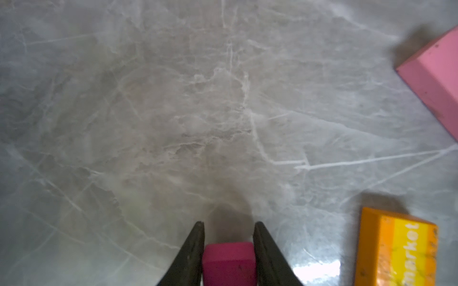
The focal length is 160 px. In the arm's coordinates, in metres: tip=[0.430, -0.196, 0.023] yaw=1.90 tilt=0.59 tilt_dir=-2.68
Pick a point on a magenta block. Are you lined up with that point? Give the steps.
Magenta block: pixel (229, 260)
Going straight down, the gripper lands at: (229, 226)
Gap right in the picture ≈ 0.002 m
Gap up in the picture ≈ -0.009 m
Picture right, in the arm's axes = (cos(yaw), sin(yaw)) = (cos(1.90), sin(1.90)) = (-0.323, 0.946)
Picture up, in the arm's axes = (-sin(yaw), cos(yaw)) = (-0.946, -0.323)
Move = gap right · picture right + gap up · picture up = 0.002 · (-0.323, 0.946) + (-0.009) · (-0.946, -0.323) = (0.008, 0.005) m
New position = tip + move = (0.430, -0.196) + (0.008, 0.005) = (0.438, -0.191) m
Length of the move = √(0.008² + 0.005²) = 0.009 m
Lined up (within 0.02 m)? 0.009 < 0.02, so yes
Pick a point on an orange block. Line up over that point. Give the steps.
Orange block: pixel (396, 250)
Going straight down, the gripper lands at: (229, 226)
Gap right in the picture ≈ 0.089 m
Gap up in the picture ≈ -0.005 m
Picture right, in the arm's axes = (cos(yaw), sin(yaw)) = (cos(1.90), sin(1.90)) = (-0.323, 0.946)
Picture up, in the arm's axes = (-sin(yaw), cos(yaw)) = (-0.946, -0.323)
Move = gap right · picture right + gap up · picture up = 0.089 · (-0.323, 0.946) + (-0.005) · (-0.946, -0.323) = (-0.024, 0.086) m
New position = tip + move = (0.430, -0.196) + (-0.024, 0.086) = (0.406, -0.110) m
Length of the move = √((-0.024)² + 0.086²) = 0.089 m
Lined up to begin with (within 0.02 m)? 0.089 ≥ 0.02, so no
